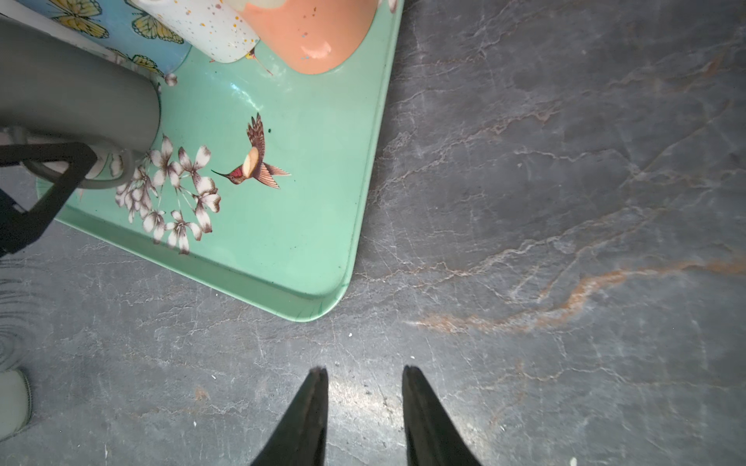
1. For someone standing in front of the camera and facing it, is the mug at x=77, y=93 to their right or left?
right
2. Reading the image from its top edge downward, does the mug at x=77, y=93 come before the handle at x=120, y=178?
yes
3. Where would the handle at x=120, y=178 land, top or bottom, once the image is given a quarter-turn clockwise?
top
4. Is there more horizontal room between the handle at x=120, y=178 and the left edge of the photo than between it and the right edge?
no
